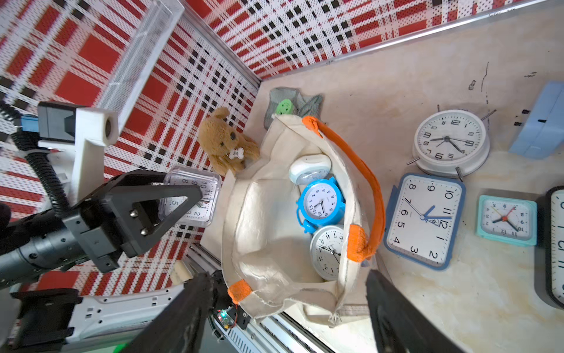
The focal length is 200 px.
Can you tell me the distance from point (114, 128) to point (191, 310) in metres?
0.210

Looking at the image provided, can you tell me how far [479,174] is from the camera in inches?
13.79

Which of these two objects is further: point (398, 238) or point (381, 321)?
point (398, 238)

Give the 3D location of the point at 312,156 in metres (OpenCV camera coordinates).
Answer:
(0.071, -0.039, 0.476)

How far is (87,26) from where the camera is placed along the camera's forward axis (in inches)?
20.43

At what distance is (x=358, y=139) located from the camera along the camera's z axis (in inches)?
20.24

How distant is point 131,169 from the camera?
644 millimetres

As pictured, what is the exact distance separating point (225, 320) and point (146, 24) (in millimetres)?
844

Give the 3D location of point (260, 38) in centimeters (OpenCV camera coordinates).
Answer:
(-8.6, -46.3, 72.5)

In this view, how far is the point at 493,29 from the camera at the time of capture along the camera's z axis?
0.418 metres

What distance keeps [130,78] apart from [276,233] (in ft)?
1.873

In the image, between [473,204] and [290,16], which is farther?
[290,16]

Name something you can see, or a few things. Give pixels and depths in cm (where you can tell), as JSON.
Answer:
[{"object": "pale white clock", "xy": [310, 168], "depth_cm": 46.6}, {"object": "blue twin-bell alarm clock", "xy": [320, 203], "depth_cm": 47.8}, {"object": "clear square alarm clock", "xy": [207, 213]}]

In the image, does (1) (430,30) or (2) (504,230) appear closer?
(2) (504,230)

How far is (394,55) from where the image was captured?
21.24 inches

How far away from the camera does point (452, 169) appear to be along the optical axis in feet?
1.155

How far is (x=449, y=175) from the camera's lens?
36.5cm

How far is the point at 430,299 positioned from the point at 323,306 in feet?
0.806
